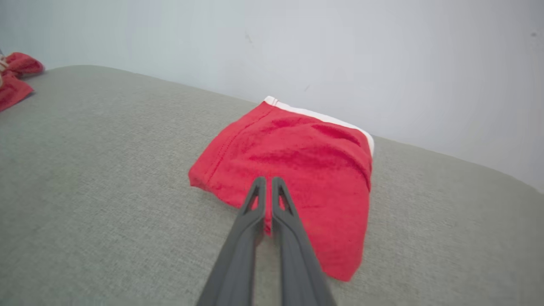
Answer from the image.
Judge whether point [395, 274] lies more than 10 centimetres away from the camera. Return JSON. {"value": true}
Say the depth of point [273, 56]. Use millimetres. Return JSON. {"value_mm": 505}
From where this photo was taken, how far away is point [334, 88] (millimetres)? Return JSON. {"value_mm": 501}
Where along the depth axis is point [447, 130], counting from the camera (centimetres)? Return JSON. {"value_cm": 46.5}
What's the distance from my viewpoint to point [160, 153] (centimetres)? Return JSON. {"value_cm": 23.1}
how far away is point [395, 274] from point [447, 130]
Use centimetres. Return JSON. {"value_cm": 45.0}
